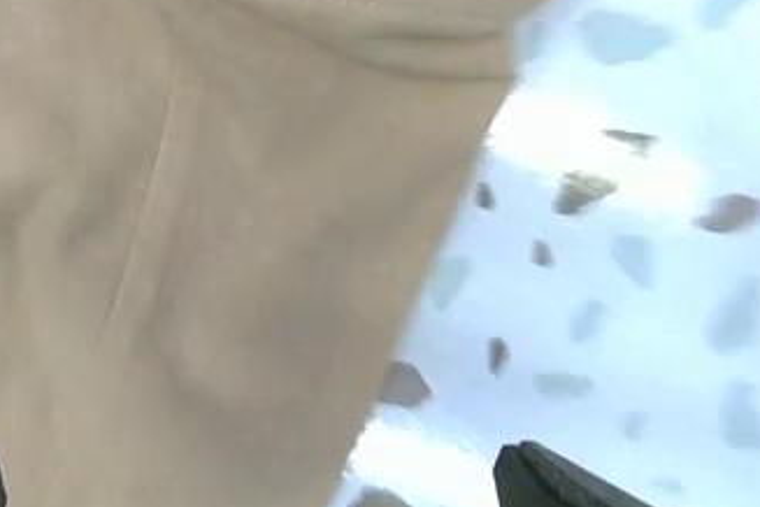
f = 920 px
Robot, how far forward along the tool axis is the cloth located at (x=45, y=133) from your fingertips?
Approximately 91mm
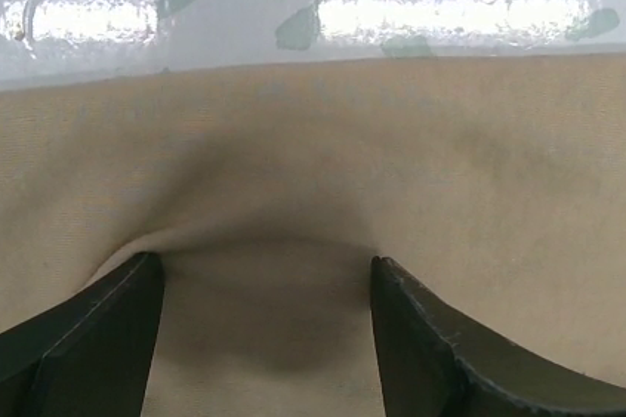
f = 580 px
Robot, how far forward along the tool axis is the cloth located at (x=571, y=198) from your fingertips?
Approximately 17mm
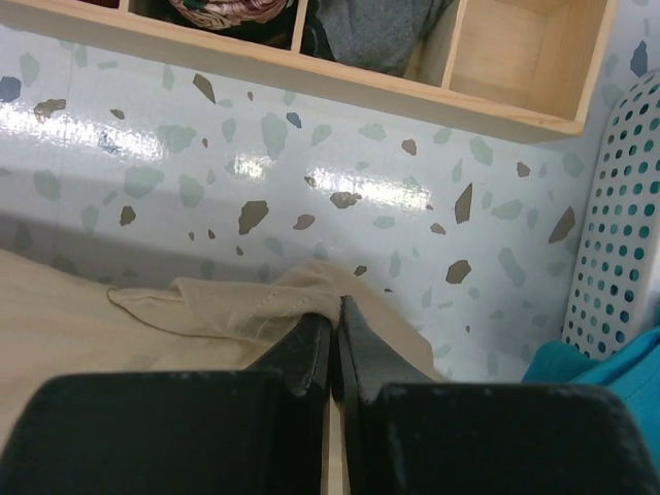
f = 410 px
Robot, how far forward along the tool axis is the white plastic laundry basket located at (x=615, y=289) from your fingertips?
Approximately 49mm
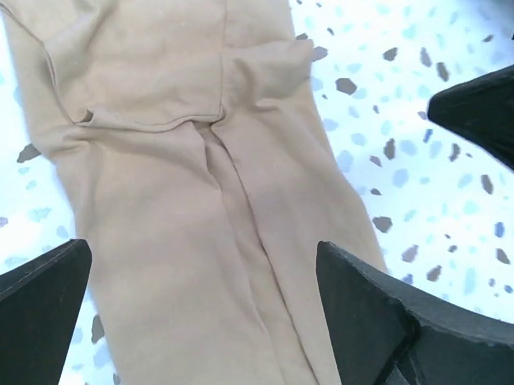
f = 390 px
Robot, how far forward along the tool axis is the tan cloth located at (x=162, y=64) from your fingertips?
Approximately 197mm
